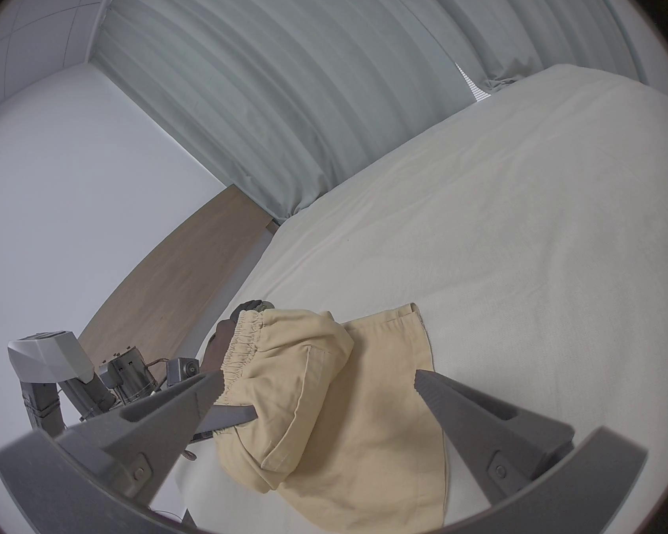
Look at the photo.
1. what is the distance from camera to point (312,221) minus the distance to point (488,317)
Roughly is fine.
77 cm.
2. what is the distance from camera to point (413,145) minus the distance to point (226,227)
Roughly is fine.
-36 cm.
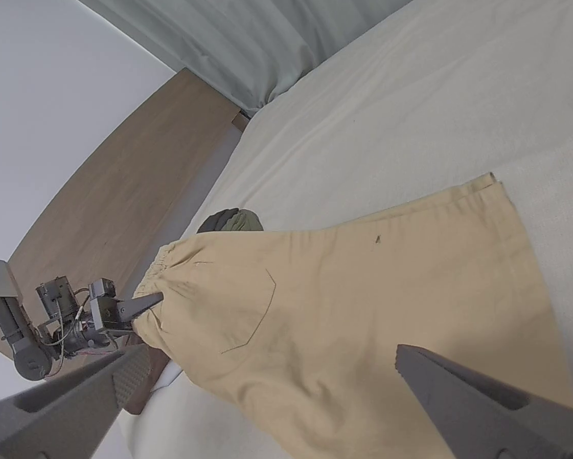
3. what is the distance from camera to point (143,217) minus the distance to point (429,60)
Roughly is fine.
52 cm.
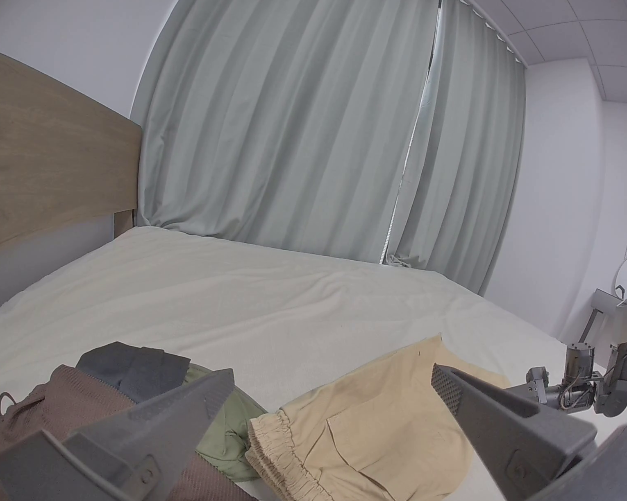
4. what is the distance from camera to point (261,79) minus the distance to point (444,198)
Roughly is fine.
-46 cm.
